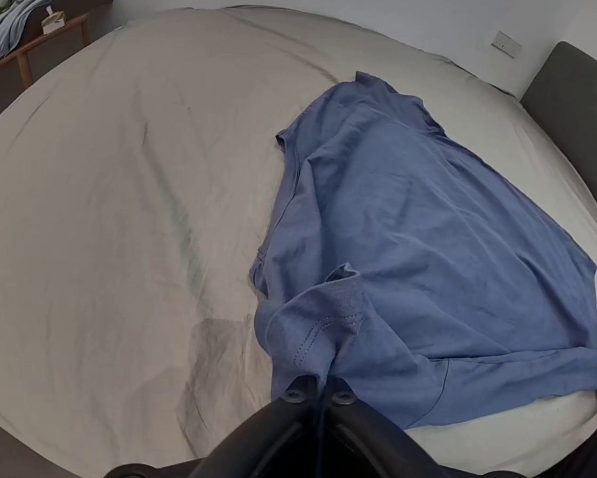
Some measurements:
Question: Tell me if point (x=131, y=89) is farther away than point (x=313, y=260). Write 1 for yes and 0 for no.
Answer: 1

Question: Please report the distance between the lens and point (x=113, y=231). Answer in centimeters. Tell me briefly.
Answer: Point (x=113, y=231) sits about 23.7 centimetres away.

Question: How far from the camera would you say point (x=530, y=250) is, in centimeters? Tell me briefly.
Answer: I'd estimate 31.7 centimetres.

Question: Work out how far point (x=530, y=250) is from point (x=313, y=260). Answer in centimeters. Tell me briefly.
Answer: Best guess: 36.9 centimetres.

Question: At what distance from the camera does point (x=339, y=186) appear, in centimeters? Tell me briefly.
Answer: 30.8 centimetres, roughly.

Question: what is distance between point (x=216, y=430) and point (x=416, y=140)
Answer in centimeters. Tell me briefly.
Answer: Roughly 47.6 centimetres in a straight line.

